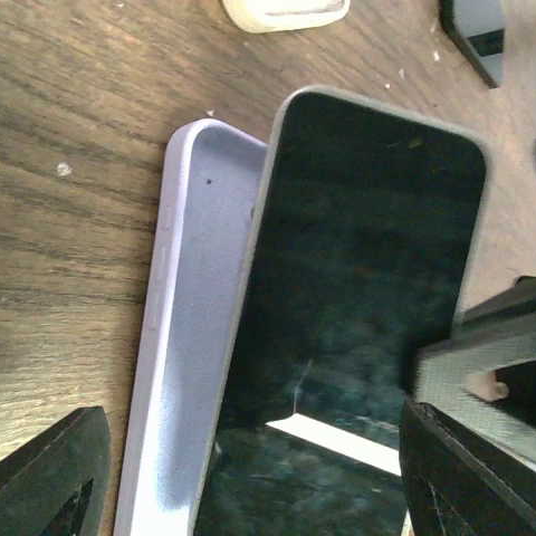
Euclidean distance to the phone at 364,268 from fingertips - 57 mm
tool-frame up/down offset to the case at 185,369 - Down: 22 mm
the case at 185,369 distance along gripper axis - 51 mm
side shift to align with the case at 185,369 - Left: 23 mm
